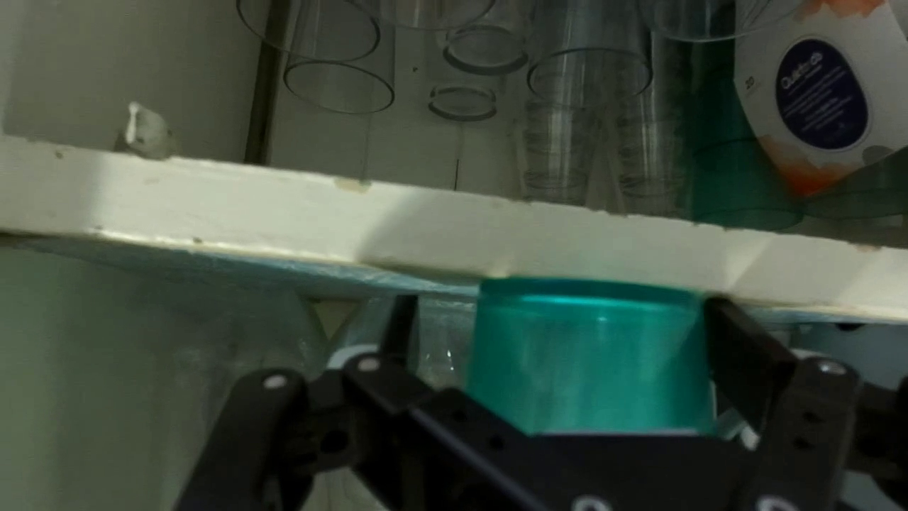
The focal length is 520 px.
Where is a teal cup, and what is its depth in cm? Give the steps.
Location: (588, 355)
Endpoints: (470, 355), (706, 355)
Size in pixels = 706 − 470 = 236 px
True size ≈ 6.8 cm
Distance = focal length × true size ÷ size in pixels = 520 × 6.8 ÷ 236 = 15.0 cm
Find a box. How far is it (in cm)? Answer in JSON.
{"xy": [823, 99], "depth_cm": 29.3}
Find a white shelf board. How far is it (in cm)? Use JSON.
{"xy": [284, 212], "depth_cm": 13.2}
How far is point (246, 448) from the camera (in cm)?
8.9
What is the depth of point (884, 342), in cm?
19.4
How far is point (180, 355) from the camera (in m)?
0.219
